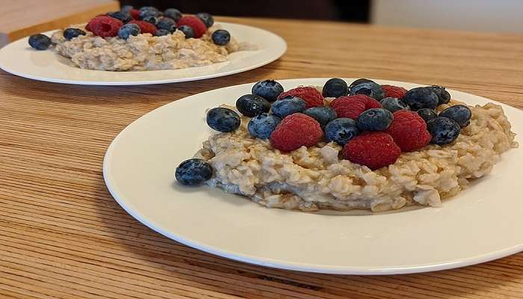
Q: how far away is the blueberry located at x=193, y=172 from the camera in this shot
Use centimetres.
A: 33.8 cm
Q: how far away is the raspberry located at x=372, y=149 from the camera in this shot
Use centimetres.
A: 33.3 cm
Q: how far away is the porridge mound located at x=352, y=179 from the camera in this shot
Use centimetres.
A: 32.9 cm
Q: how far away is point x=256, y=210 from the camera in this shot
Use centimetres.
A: 32.7 cm
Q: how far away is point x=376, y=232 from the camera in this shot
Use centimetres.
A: 31.1 cm
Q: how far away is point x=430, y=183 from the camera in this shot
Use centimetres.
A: 32.9 cm
